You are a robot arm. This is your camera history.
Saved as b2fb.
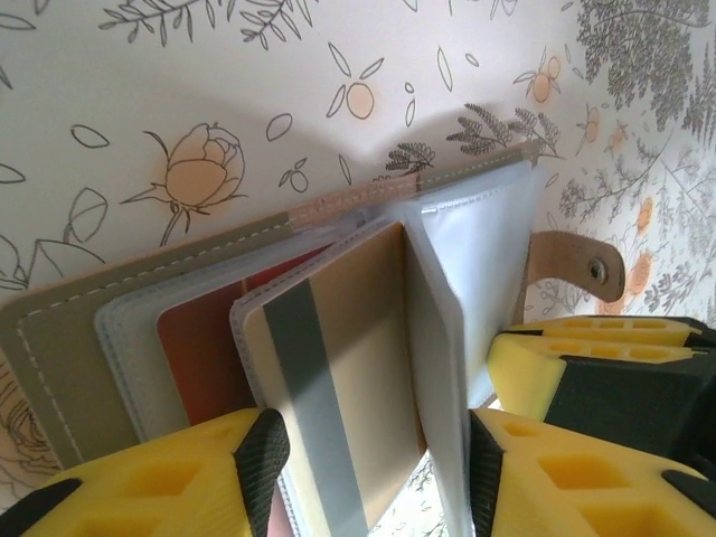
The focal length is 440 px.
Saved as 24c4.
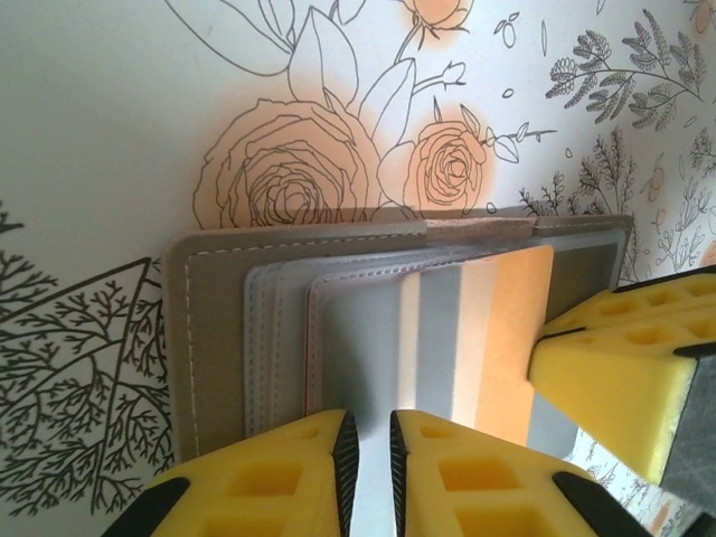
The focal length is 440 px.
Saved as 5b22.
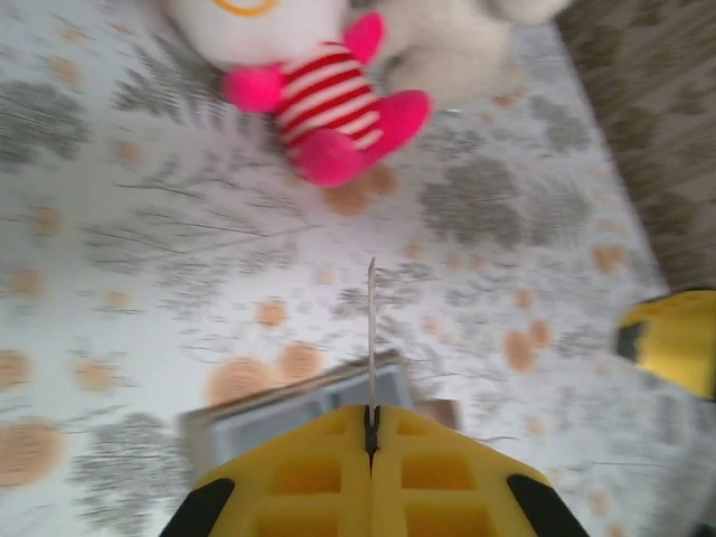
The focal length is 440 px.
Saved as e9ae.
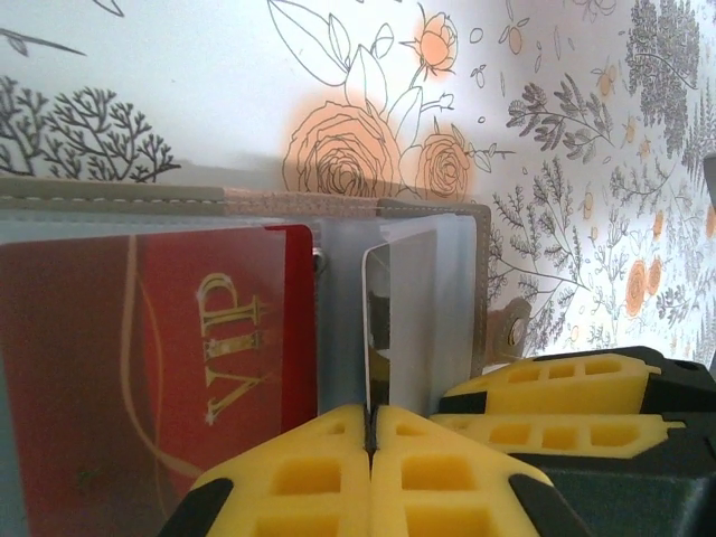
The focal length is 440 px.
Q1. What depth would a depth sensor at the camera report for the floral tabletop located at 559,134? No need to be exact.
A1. I'd say 19cm.

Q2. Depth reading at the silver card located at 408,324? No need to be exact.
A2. 12cm from the camera.

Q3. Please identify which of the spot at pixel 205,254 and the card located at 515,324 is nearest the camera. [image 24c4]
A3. That would be the spot at pixel 205,254.

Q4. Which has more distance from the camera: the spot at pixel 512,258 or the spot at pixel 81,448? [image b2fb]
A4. The spot at pixel 512,258 is more distant.

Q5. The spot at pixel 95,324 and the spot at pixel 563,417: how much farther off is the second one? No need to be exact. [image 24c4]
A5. Around 9cm, I think.

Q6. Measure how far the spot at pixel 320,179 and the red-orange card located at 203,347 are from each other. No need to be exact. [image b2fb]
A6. Estimated: 5cm.

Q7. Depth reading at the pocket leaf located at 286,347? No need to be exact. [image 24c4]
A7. I'd estimate 8cm.

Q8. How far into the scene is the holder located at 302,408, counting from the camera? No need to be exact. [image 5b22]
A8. The holder located at 302,408 sits about 27cm away.

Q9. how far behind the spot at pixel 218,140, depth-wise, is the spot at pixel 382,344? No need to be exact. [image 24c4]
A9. Something like 2cm.

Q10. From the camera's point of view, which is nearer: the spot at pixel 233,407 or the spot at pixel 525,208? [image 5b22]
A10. The closer one is the spot at pixel 233,407.

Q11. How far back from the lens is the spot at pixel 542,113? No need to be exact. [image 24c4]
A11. The camera is 12cm from the spot at pixel 542,113.

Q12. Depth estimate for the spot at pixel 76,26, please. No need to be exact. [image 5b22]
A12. It's 27cm away.

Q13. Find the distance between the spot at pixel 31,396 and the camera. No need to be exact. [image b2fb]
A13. About 8cm.

